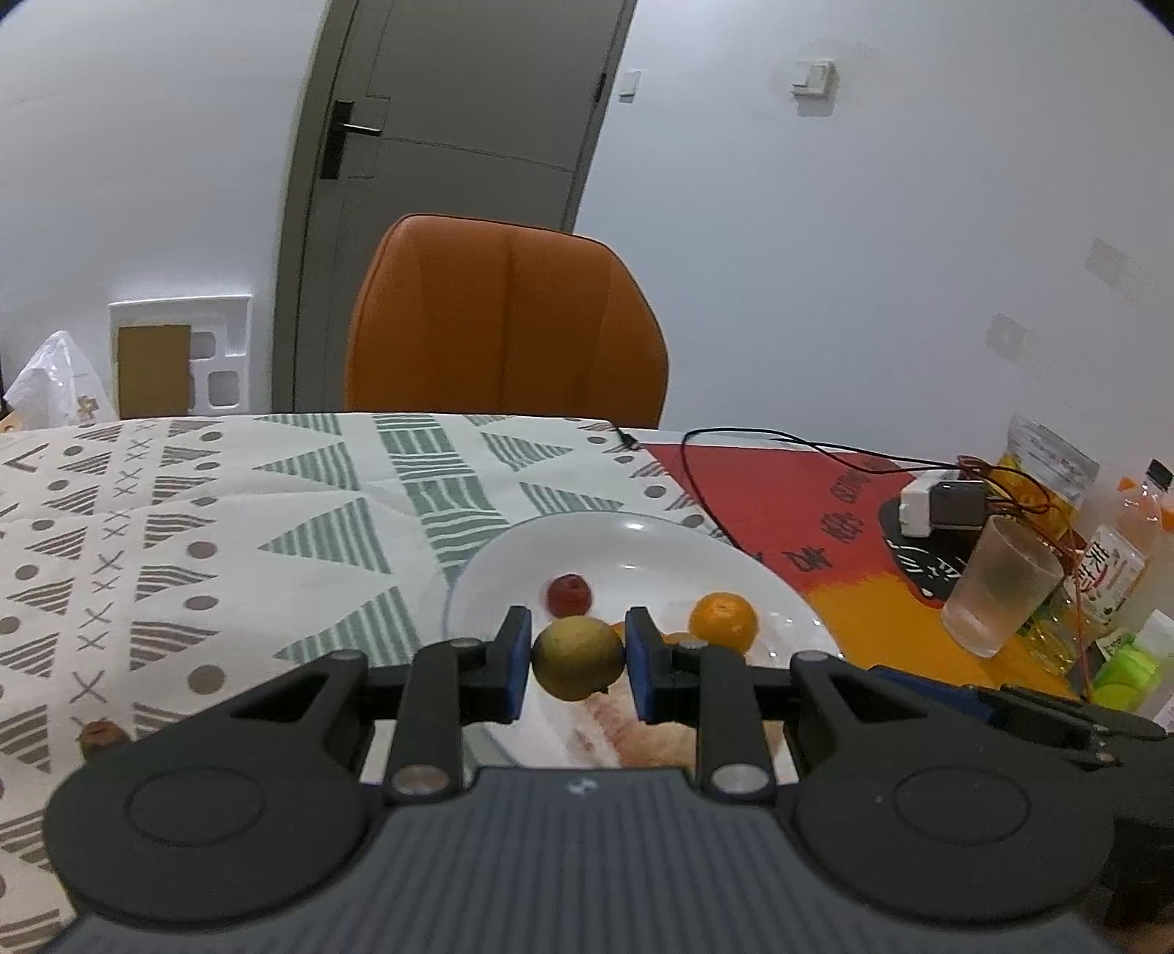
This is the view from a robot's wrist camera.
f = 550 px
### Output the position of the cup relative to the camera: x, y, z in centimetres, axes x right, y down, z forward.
(32.7, 5.9, 31.9)

